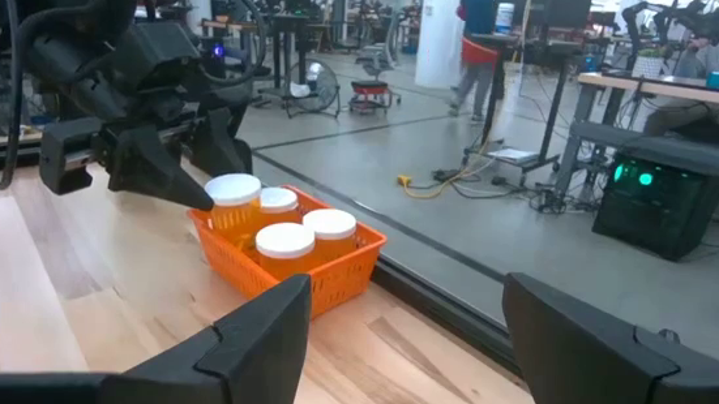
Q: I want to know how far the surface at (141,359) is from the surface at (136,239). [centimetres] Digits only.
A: 18.6
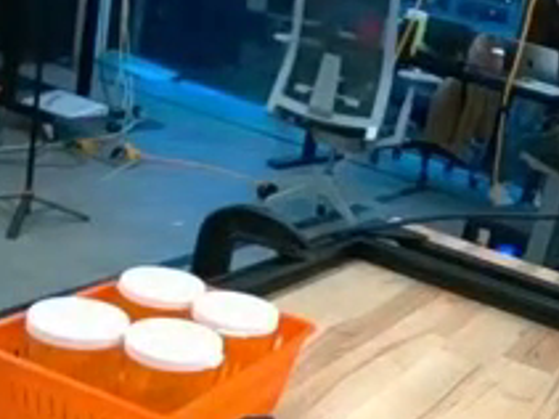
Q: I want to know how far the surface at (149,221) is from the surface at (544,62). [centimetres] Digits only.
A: 175.8
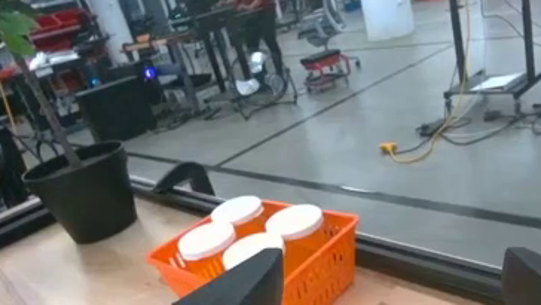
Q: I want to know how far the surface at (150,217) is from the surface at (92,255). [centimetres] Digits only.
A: 8.5
